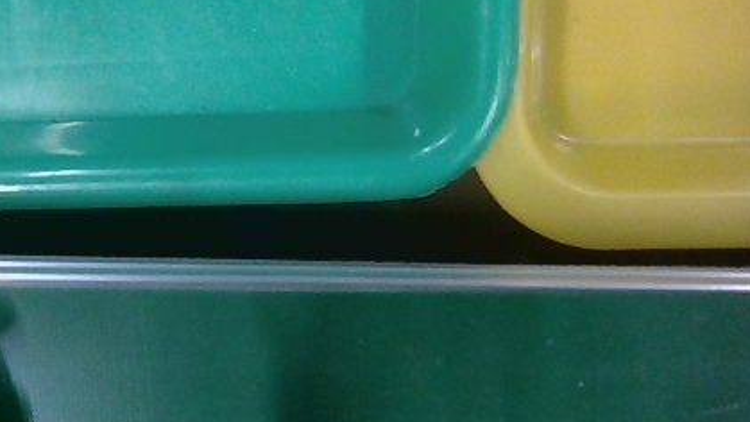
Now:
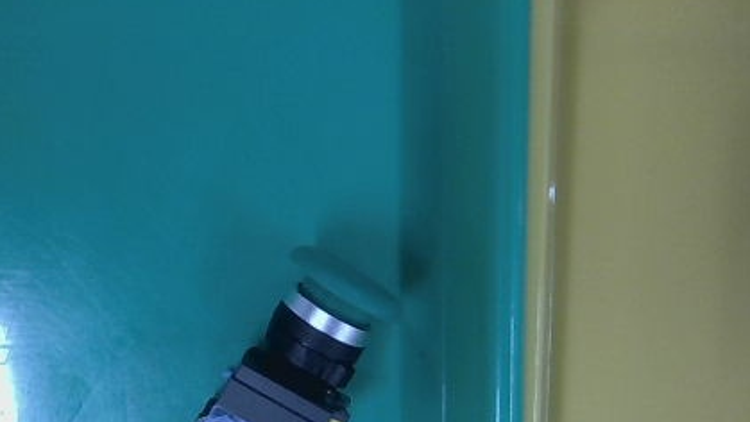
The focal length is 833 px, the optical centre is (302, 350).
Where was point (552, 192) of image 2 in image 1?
out of view
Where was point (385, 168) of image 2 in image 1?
out of view
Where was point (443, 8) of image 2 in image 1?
out of view
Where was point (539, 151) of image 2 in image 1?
out of view
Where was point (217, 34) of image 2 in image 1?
out of view
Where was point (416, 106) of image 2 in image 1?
out of view
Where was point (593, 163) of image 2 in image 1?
out of view
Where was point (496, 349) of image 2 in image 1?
out of view
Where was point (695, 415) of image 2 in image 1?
out of view
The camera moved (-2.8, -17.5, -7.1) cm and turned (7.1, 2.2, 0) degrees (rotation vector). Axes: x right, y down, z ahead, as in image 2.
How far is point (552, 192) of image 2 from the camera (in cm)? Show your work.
In image 1: out of view, so can't triangulate
Depth: about 26.6 cm
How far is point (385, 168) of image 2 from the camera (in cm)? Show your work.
In image 1: out of view, so can't triangulate
Depth: about 26.4 cm
